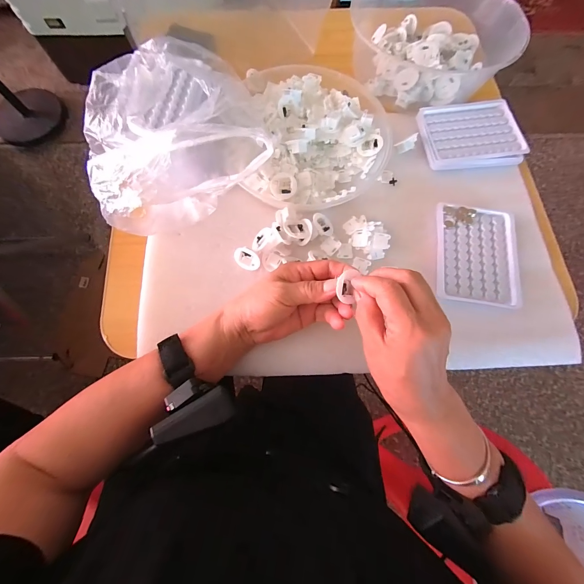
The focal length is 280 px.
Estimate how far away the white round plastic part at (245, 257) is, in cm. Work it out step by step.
Endpoints: (234, 259), (260, 259)
Physical size ≈ 3.2 cm
Apparent size = 260 − 234 = 26 px
Depth = focal length × physical size ÷ apparent size = 280 × 3.2 ÷ 26 = 34.5 cm
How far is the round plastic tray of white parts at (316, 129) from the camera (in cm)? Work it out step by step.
Endpoints: (241, 182), (374, 181)
Physical size ≈ 18.2 cm
Apparent size = √((374 − 241)² + (182 − 181)²) = 133 px
Depth = focal length × physical size ÷ apparent size = 280 × 18.2 ÷ 133 = 38.3 cm
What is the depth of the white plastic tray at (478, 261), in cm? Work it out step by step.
Endpoints: (478, 208), (478, 304)
Physical size ≈ 12.0 cm
Apparent size = 304 − 208 = 96 px
Depth = focal length × physical size ÷ apparent size = 280 × 12.0 ÷ 96 = 35.0 cm
